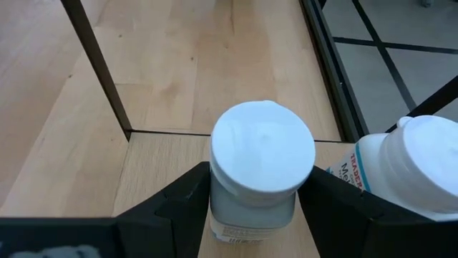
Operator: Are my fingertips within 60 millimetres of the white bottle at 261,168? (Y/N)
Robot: Y.
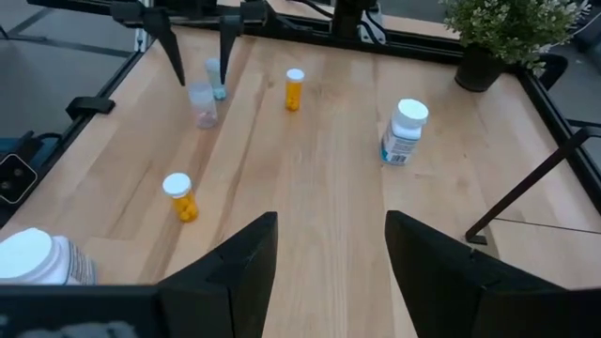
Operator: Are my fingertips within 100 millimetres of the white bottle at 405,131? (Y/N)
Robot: N.
